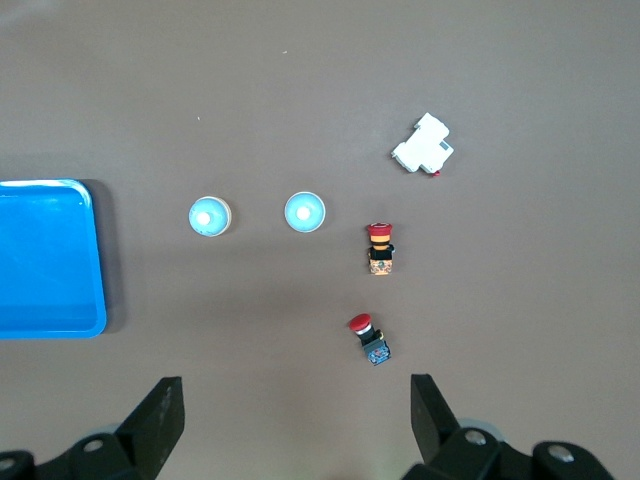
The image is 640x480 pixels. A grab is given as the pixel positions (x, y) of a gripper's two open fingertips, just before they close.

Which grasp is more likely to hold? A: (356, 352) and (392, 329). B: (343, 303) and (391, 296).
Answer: A

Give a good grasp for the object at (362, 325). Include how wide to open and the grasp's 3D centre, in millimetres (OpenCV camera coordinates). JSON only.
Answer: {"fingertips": [[355, 343], [385, 326]], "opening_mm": 58, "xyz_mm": [80, 155, 638]}

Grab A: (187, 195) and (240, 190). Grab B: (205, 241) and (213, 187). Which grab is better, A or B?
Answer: B

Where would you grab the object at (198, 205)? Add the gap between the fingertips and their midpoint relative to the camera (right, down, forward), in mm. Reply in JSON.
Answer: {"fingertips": [[205, 191], [221, 239]], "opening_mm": 81, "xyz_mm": [-173, -41, 616]}

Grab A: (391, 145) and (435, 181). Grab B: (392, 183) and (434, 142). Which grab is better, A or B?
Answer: A

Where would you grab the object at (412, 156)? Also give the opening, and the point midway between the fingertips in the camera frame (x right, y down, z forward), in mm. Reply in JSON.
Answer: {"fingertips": [[400, 134], [445, 167]], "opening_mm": 86, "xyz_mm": [153, -137, 586]}

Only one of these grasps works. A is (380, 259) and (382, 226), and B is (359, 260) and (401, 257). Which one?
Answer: B

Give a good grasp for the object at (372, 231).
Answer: [[363, 248], [398, 246]]

